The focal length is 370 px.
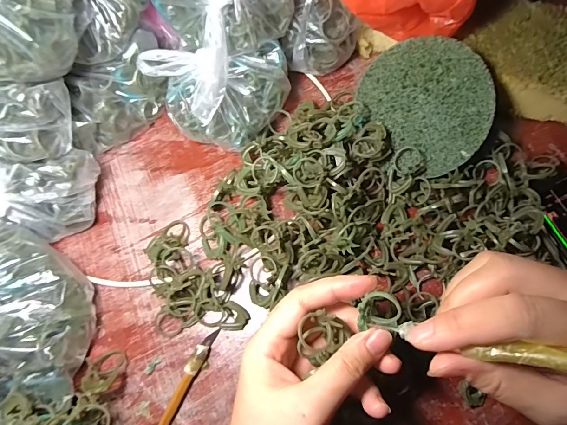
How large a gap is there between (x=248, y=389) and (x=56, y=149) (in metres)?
0.240

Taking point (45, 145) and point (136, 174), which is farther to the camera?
point (136, 174)

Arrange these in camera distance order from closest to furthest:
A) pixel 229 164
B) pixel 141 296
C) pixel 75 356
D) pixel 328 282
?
pixel 328 282 → pixel 75 356 → pixel 141 296 → pixel 229 164

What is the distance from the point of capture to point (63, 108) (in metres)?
0.309

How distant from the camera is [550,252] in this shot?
0.270 m

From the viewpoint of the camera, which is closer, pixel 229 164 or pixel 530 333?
pixel 530 333

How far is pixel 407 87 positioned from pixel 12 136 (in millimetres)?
297

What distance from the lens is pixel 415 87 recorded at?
0.985 feet

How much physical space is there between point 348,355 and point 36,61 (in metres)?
0.274

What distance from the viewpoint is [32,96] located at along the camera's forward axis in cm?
28.5

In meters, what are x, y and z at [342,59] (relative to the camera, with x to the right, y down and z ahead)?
(0.057, -0.140, 0.353)

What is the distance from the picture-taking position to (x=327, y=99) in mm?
354

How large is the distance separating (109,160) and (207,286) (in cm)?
15.6

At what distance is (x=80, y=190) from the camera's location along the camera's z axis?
31.6 cm

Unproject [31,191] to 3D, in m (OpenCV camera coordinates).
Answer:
(-0.183, -0.013, 0.294)

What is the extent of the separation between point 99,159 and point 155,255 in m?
0.114

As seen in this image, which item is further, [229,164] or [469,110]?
[229,164]

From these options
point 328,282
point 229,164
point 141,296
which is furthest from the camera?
point 229,164

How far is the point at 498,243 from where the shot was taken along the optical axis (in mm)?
254

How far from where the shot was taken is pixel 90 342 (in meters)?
0.293

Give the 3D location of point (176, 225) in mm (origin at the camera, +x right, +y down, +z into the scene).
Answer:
(-89, 13, 323)

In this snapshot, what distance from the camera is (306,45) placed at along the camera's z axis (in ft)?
1.114

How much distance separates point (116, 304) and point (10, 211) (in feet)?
0.331
